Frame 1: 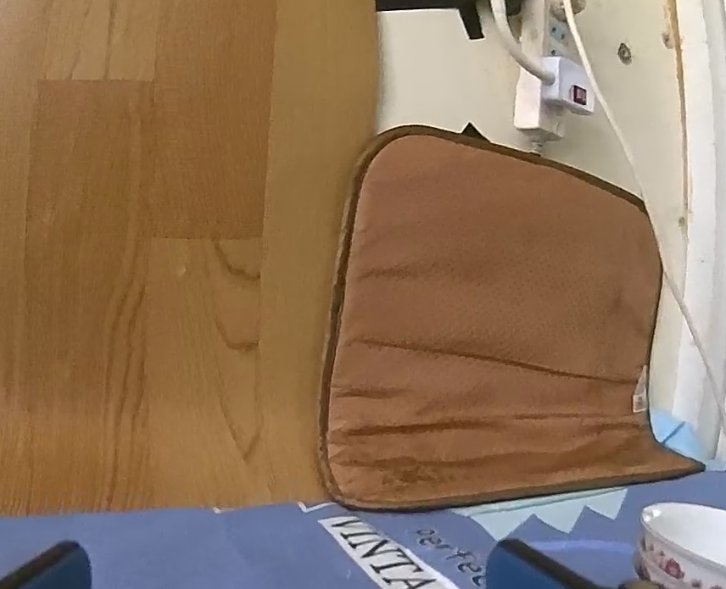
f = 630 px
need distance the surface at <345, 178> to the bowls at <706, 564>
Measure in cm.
~39.0 cm

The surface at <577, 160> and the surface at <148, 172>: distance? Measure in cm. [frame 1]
~40.8 cm

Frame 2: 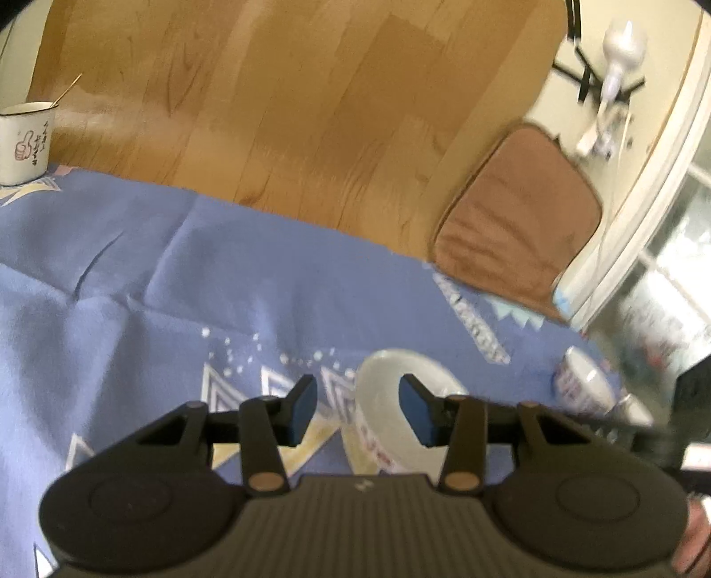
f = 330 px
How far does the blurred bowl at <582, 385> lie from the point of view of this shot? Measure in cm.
~28.3 cm

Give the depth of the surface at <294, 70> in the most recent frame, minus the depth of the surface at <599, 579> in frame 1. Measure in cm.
4.9 cm

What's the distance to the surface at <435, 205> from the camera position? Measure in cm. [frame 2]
~51.5 cm

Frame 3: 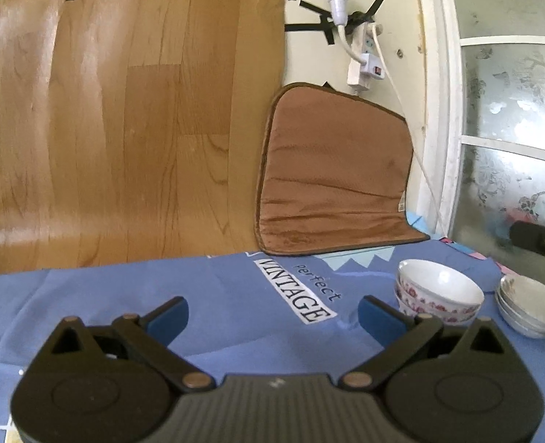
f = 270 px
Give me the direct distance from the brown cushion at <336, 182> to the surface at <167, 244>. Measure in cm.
~33.0 cm

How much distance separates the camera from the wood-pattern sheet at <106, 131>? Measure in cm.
~36.1 cm

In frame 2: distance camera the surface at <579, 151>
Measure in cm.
~46.6 cm

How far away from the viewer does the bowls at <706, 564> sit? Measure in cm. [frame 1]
~19.6 cm

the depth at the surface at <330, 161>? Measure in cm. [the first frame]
~49.9 cm

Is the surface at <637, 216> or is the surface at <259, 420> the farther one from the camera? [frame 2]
the surface at <637, 216>

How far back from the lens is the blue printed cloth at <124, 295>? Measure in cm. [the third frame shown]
~27.2 cm

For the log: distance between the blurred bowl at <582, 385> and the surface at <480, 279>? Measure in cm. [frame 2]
~27.6 cm

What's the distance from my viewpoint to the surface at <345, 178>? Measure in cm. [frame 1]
~50.5 cm

